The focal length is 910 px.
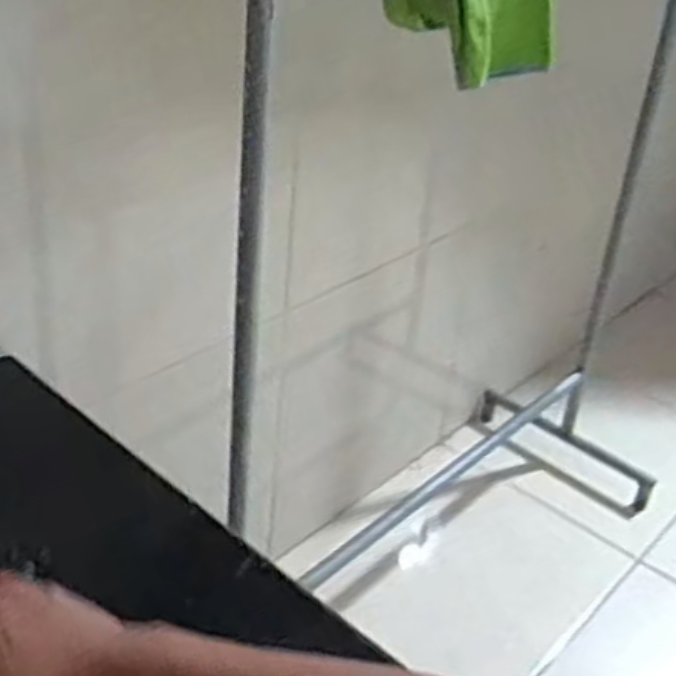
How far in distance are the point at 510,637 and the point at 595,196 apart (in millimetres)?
652

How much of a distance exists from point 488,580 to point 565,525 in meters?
0.140

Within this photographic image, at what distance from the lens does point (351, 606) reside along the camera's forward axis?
1.382 m

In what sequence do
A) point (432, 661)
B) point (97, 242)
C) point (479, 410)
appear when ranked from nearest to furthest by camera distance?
point (97, 242), point (432, 661), point (479, 410)

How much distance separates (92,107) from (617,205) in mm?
811

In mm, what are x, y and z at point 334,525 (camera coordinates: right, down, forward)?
(-8, 283, 1412)

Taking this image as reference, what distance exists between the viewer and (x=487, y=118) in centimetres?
140.4

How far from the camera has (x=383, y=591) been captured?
1.404 meters

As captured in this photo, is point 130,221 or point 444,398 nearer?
point 130,221

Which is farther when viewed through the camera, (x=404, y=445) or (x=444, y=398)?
(x=444, y=398)

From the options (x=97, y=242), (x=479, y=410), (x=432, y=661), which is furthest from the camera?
(x=479, y=410)

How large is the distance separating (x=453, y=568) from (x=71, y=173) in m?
0.897

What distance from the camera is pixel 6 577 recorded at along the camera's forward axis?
519 millimetres

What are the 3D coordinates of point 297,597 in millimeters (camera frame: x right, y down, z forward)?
(-26, 156, 564)

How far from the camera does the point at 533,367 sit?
5.101 feet

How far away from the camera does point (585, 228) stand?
1.370 m

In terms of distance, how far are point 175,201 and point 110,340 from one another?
15.2 centimetres

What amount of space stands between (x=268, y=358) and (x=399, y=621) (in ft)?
1.700

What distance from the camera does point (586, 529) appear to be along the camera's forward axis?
140.5cm

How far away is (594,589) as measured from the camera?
1.378 meters

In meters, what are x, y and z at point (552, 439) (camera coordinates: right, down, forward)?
(0.347, 0.163, 1.530)

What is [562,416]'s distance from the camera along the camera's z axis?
5.023ft

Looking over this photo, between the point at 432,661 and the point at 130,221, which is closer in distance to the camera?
the point at 130,221
